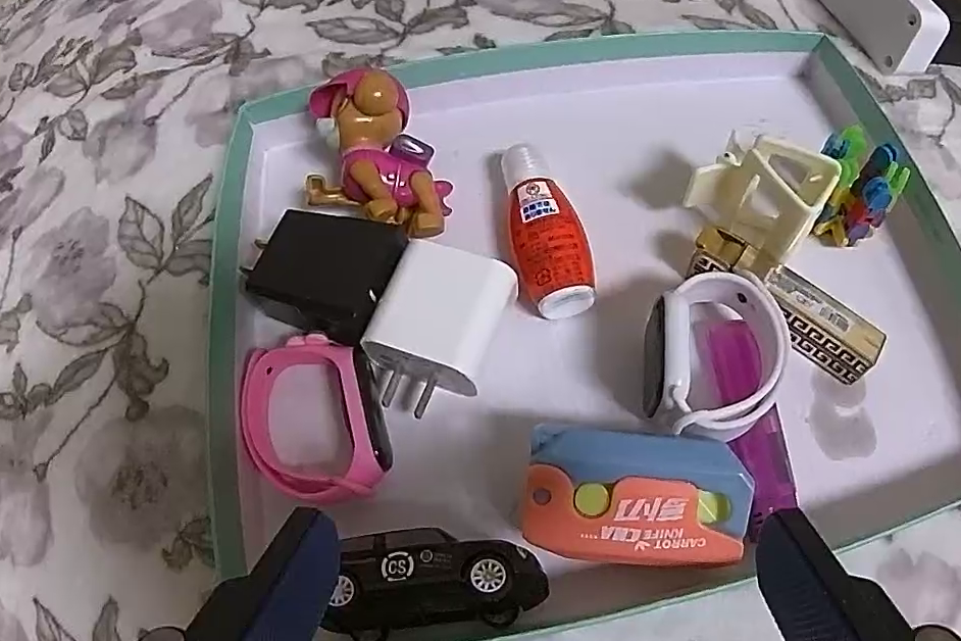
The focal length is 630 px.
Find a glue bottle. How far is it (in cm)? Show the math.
Pixel: (546, 235)
Edges: (507, 243), (580, 218)
Size in the image = sqrt((580 - 507)^2 + (243 - 218)^2) = 77 px
True size: about 2.8 cm
Depth = focal length * true size / size in the image = 630 * 2.8 / 77 = 22.9 cm
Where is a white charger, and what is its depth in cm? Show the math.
Pixel: (438, 317)
Edges: (378, 304), (487, 349)
Size in the image = sqrt((487 - 378)^2 + (349 - 304)^2) = 118 px
True size: about 4.0 cm
Depth = focal length * true size / size in the image = 630 * 4.0 / 118 = 21.4 cm
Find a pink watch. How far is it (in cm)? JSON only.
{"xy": [310, 417], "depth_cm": 21.9}
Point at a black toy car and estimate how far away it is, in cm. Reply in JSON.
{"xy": [438, 578], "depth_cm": 16.8}
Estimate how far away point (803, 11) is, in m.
0.327
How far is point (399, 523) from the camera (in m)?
0.204
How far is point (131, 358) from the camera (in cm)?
23.0
